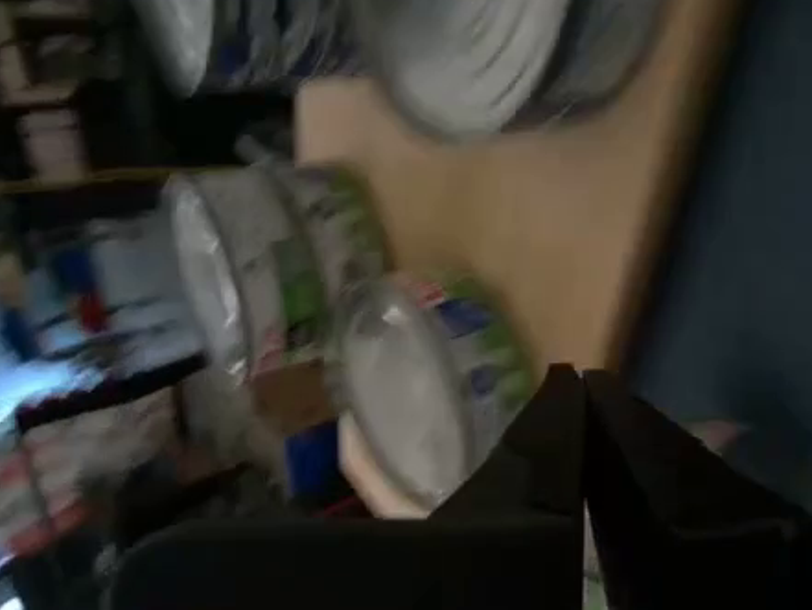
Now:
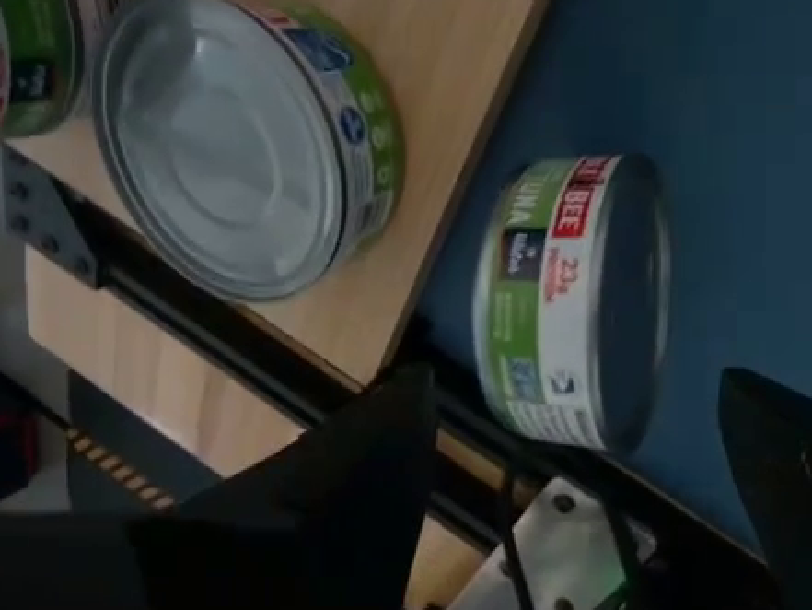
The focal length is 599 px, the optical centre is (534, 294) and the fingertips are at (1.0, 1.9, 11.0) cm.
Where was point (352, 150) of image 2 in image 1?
[477, 403]
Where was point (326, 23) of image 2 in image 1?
[470, 288]
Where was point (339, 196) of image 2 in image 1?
[463, 444]
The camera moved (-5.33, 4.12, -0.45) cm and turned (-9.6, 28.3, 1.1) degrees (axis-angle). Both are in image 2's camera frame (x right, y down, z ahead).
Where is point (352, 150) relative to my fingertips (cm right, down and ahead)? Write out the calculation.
Match in image 1: (477, 403)
Lens distortion: small
With the camera's turn undone = (477, 403) rotated by (9.6, -28.3, -1.1) degrees = (140, 315)
Shift in x = 140 - 352 = -212 px
Pixels from centre = 140 - 534 = -394 px
Depth = (focal length * move right - pixels from centre * move ahead) / shift = (599 * (-5.33) - (-394) * (-0.45)) / (-212) = (-3192.67 - 177.3) / (-212) = -3369.97 / (-212) = 15.9 cm
Right of the camera = (x - centre x) * depth / focal length = (352 - 534) * 15.9 / 599 = -4.8 cm
Down from the camera = (y - centre y) * depth / focal length = (150 - 294) * 15.9 / 599 = -3.8 cm
Offset = (right, down, depth) - fingertips = (-4.8, -3.8, 15.9) - (1.0, 1.9, 11.0) = (-5.8, -5.7, 4.9) cm
Is that point where the fingertips would close? no
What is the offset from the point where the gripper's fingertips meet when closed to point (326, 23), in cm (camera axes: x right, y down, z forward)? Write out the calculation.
Match in image 1: (470, 288)
Lens distortion: small
With the camera's turn undone = (470, 288) rotated by (9.6, -28.3, -1.1) degrees = (117, 177)
Shift in x = 117 - 326 = -209 px
Pixels from centre = 117 - 534 = -417 px
Depth = (focal length * move right - pixels from centre * move ahead) / shift = (599 * (-5.33) - (-417) * (-0.45)) / (-209) = (-3192.67 - 187.65) / (-209) = -3380.32 / (-209) = 16.2 cm
Right of the camera = (x - centre x) * depth / focal length = (326 - 534) * 16.2 / 599 = -5.6 cm
Down from the camera = (y - centre y) * depth / focal length = (23 - 294) * 16.2 / 599 = -7.3 cm
Offset = (right, down, depth) - fingertips = (-5.6, -7.3, 16.2) - (1.0, 1.9, 11.0) = (-6.6, -9.2, 5.2) cm
Is that point where the fingertips would close? no
